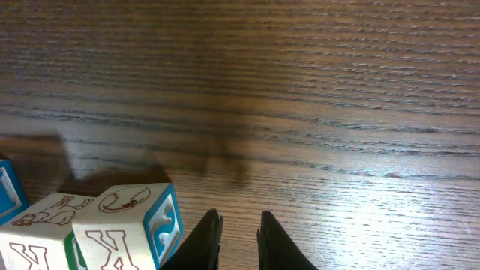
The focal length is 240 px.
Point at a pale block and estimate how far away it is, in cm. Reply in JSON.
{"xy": [127, 227], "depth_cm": 9.0}
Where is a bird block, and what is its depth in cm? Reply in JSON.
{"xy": [13, 202], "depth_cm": 12.4}
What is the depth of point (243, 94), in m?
0.099
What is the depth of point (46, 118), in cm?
11.3
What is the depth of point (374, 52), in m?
0.089
